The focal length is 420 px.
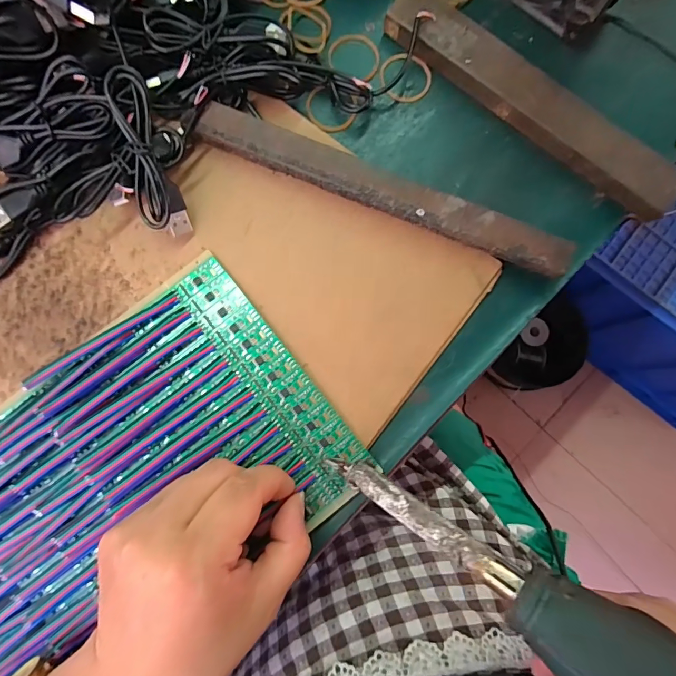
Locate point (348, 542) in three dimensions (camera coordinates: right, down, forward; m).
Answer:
(0.008, 0.164, 0.325)

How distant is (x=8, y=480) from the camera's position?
227 millimetres

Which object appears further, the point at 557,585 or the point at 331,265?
the point at 331,265

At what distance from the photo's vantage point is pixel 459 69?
0.27 meters

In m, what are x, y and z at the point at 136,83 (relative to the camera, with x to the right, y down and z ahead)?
(-0.107, -0.134, 0.230)

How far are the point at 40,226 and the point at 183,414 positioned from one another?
137 millimetres

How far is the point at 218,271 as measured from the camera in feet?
0.82

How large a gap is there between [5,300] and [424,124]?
27.7 centimetres

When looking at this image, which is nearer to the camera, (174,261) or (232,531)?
(232,531)

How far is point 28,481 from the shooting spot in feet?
0.74

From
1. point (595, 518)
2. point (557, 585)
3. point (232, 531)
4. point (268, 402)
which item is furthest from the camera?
point (595, 518)

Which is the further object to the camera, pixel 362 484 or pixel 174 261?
pixel 174 261

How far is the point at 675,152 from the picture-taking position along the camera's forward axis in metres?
0.27

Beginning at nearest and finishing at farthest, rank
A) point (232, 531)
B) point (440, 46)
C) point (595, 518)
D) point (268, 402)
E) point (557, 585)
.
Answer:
1. point (557, 585)
2. point (232, 531)
3. point (268, 402)
4. point (440, 46)
5. point (595, 518)

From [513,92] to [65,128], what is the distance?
10.24 inches

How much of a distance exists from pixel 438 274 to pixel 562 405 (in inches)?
35.65

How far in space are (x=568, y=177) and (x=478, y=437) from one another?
10.36 inches

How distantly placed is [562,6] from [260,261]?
244 mm

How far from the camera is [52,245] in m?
0.25

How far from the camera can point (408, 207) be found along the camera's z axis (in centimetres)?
24.4

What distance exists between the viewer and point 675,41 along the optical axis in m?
0.28

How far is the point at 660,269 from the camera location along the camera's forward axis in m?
0.73

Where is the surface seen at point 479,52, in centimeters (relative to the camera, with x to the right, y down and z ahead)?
(8.6, -17.2, 26.3)
